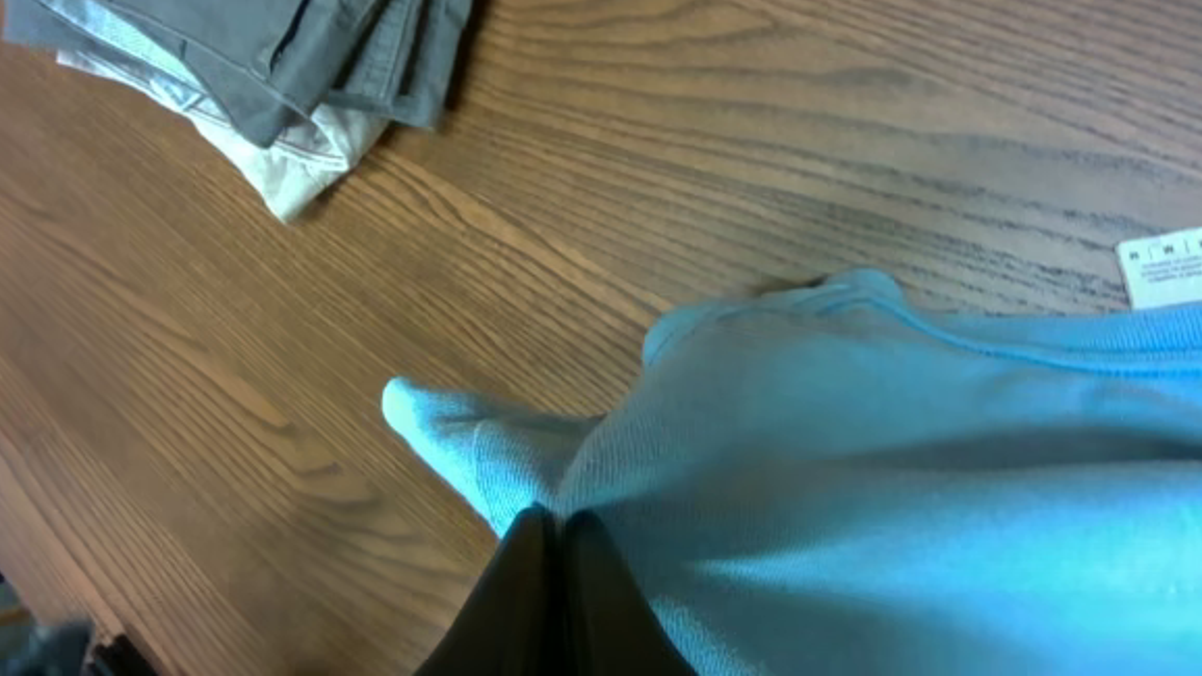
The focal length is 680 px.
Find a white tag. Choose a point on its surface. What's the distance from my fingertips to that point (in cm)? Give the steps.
Where the fingertips would meet: pixel (554, 546), depth ≈ 9.5 cm
White tag: pixel (1173, 263), depth ≈ 21.3 cm
Ahead = object depth - fingertip depth = 21.3 - 9.5 = 11.8 cm
Right of the fingertips ≈ 19.8 cm
Down from the fingertips ≈ -4.6 cm
Total distance = sqrt(ahead^2 + right^2 + down^2) = sqrt(11.8^2 + 19.8^2 + (-4.6)^2) = 23.5 cm
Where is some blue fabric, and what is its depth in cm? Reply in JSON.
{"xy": [905, 489], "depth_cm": 20.9}
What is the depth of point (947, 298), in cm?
24.1
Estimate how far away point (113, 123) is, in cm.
44.9
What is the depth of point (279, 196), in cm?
34.4
